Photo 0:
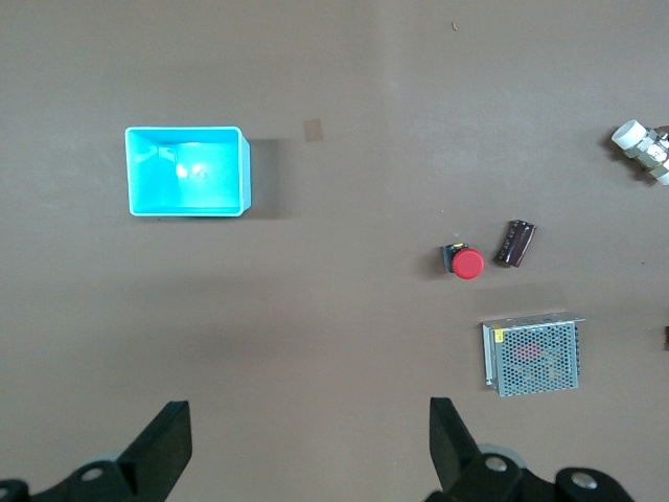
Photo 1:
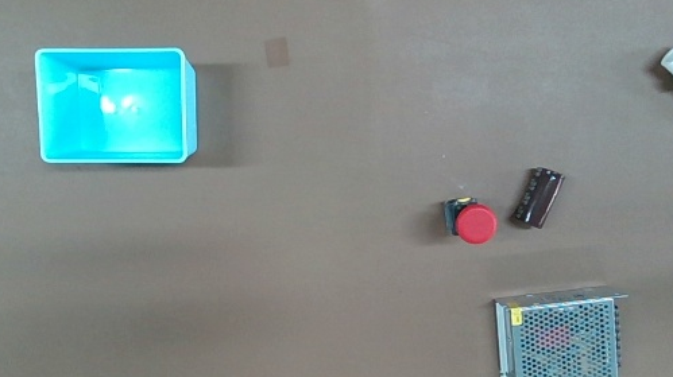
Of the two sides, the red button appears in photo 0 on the right.
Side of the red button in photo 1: right.
